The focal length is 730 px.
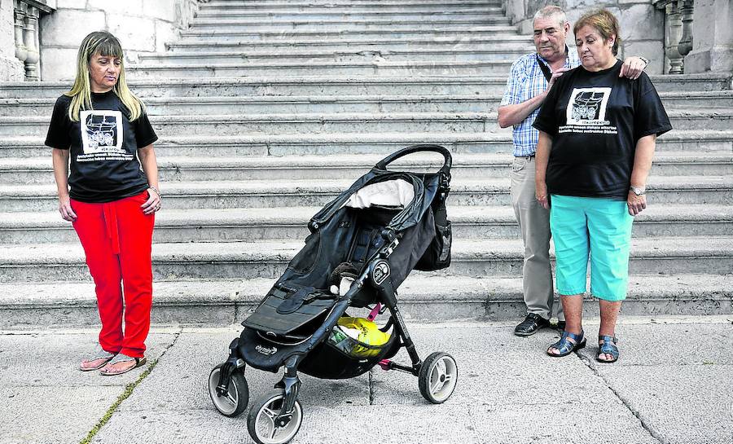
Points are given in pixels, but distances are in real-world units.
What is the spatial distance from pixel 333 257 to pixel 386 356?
0.56 meters

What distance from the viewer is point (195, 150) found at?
667 cm

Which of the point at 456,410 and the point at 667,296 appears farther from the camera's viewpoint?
the point at 667,296

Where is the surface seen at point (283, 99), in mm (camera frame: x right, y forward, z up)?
(-827, 7250, 1222)

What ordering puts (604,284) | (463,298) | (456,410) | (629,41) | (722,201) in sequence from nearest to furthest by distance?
(456,410), (604,284), (463,298), (722,201), (629,41)

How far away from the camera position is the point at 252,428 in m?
3.01

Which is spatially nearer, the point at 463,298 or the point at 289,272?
the point at 289,272

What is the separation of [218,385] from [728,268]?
153 inches

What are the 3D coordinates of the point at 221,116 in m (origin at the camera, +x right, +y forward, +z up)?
(-1.41, 7.08, 1.03)

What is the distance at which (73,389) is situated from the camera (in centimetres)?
384

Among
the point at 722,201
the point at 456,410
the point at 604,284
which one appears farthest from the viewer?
the point at 722,201

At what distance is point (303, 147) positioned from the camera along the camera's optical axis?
21.9 feet

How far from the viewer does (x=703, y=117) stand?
267 inches

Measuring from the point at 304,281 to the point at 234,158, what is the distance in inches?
127

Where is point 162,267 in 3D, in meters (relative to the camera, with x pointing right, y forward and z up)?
(-1.48, 5.27, -0.33)

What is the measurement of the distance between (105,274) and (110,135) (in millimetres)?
767

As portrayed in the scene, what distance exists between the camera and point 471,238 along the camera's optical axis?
18.5 feet

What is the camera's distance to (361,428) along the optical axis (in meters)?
3.34

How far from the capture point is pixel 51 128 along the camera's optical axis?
391 centimetres

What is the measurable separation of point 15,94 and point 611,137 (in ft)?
20.1

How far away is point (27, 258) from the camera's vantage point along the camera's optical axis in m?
5.21

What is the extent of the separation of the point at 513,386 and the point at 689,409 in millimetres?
841
